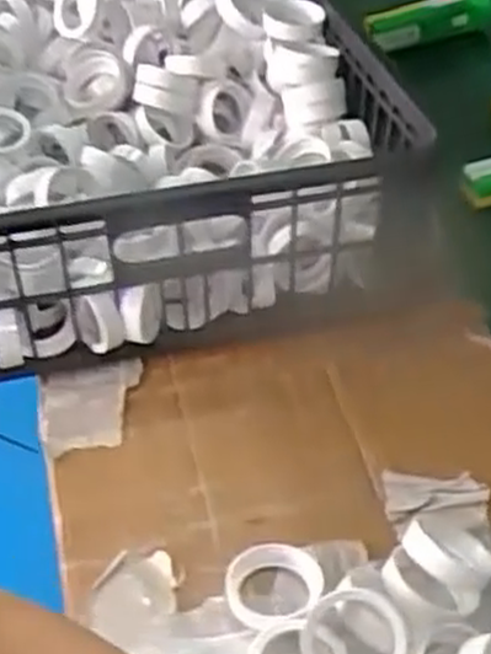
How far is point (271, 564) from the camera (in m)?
0.526
